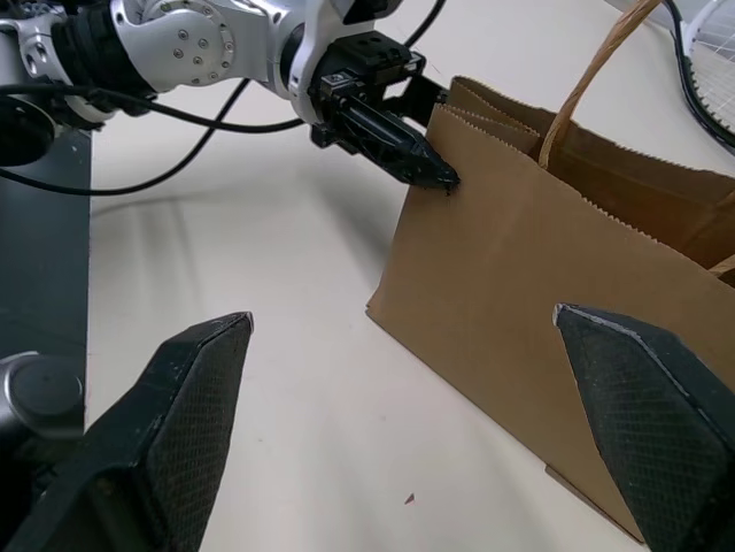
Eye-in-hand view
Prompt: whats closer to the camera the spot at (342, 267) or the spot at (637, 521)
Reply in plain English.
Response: I'd say the spot at (637, 521).

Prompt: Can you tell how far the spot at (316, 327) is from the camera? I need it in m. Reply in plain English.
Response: About 0.297 m.

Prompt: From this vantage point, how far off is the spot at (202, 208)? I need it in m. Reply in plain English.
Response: Close to 0.351 m.

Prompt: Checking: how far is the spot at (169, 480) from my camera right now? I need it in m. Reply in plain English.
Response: 0.061 m from the camera.

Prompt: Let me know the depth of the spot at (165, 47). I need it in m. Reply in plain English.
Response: Its depth is about 0.258 m.

